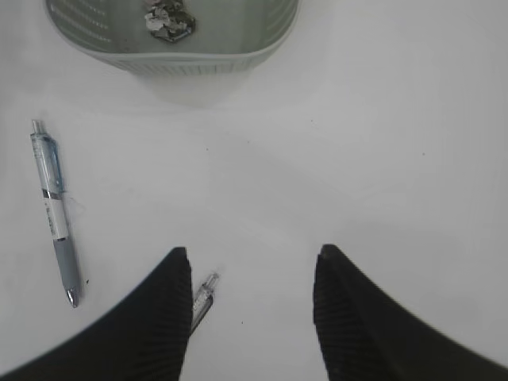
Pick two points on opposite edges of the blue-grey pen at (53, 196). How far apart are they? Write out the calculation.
True size ≈ 14.9 cm
Edge pixels: (39, 120), (74, 307)
Size in pixels = √((74 - 39)² + (307 - 120)²) = 190 px
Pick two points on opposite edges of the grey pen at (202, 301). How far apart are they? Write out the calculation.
True size ≈ 4.2 cm
Edge pixels: (197, 326), (209, 276)
Size in pixels = √((209 - 197)² + (326 - 276)²) = 51 px
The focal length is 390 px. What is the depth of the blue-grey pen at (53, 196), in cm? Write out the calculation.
Distance = focal length · true size / size in pixels = 390 · 14.9 / 190 = 30.6 cm
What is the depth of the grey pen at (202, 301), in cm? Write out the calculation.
Distance = focal length · true size / size in pixels = 390 · 4.2 / 51 = 32.1 cm
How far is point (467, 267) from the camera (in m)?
0.338
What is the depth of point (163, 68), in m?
0.260
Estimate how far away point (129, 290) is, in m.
0.318
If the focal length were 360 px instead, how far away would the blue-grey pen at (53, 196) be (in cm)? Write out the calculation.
Distance = focal length · true size / size in pixels = 360 · 14.9 / 190 = 28.2 cm
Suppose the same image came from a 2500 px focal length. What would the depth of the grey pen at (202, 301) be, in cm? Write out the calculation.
Distance = focal length · true size / size in pixels = 2500 · 4.2 / 51 = 205.9 cm
